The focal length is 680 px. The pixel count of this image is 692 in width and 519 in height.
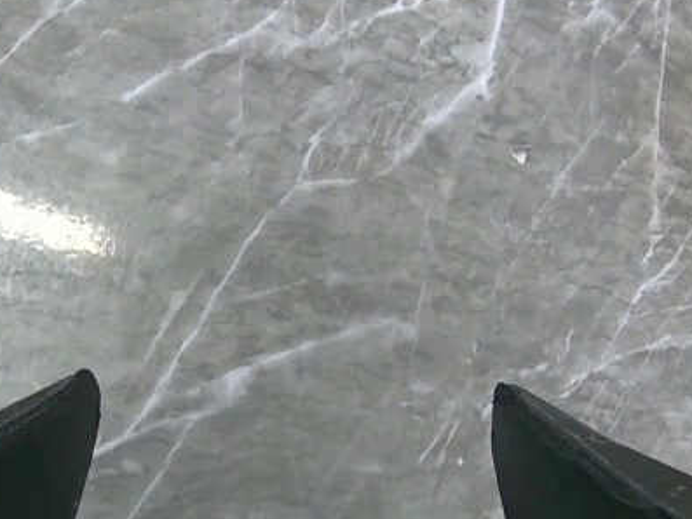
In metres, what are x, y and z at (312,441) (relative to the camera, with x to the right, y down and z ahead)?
(-0.015, 0.084, 0.308)

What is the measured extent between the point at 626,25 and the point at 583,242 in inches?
4.94

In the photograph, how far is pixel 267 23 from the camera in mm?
316

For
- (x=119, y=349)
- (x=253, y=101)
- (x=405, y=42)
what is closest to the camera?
(x=119, y=349)

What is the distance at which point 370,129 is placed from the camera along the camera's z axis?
331 mm

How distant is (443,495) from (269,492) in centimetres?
8.9

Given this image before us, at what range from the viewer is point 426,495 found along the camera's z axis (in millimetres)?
326

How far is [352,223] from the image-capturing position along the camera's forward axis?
1.062ft

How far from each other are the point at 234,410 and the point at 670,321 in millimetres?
251

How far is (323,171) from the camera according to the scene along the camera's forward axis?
0.32 m

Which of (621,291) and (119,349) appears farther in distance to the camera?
(621,291)

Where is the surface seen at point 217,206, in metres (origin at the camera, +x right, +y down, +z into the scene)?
(-0.057, -0.023, 0.301)

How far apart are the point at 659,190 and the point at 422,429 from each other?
0.638ft

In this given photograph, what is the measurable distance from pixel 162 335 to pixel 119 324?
1.9 cm

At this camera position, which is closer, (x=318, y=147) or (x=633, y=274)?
(x=318, y=147)

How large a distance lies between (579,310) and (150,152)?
0.23 meters

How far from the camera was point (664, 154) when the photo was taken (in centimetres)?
39.4

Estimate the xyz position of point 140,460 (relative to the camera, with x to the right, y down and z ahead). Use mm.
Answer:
(-87, 85, 281)

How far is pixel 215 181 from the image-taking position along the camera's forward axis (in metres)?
0.30

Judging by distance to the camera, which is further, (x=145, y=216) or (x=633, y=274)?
(x=633, y=274)

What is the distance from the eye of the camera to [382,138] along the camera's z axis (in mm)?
332

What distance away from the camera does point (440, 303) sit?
0.34 meters

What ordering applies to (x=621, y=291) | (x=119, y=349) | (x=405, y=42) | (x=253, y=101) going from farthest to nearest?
(x=621, y=291) → (x=405, y=42) → (x=253, y=101) → (x=119, y=349)
